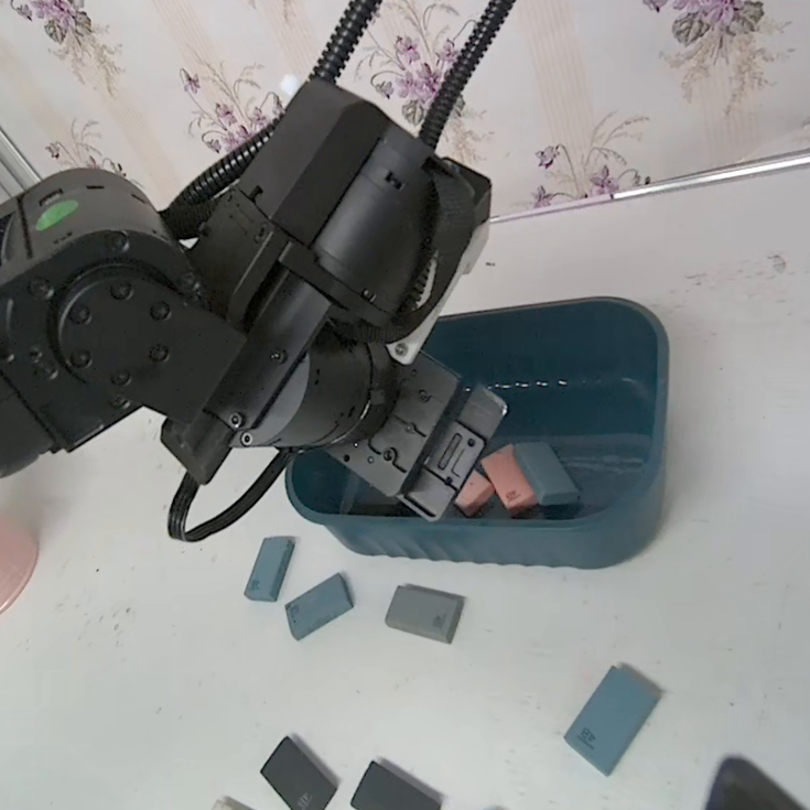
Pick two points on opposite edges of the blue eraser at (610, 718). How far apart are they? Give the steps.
Actual span ≈ 4.7 cm
Endpoints: (585, 759), (638, 676)
Span in pixels = sqrt((638 - 585)^2 + (759 - 676)^2) = 98 px
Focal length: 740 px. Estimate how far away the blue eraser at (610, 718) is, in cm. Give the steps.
Distance = focal length * actual span / span in pixels = 740 * 4.7 / 98 = 35.5 cm
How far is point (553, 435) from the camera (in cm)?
50.6
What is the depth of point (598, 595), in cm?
42.5
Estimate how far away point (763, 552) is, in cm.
39.9
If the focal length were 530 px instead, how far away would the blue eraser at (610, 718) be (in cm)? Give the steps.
Distance = focal length * actual span / span in pixels = 530 * 4.7 / 98 = 25.4 cm
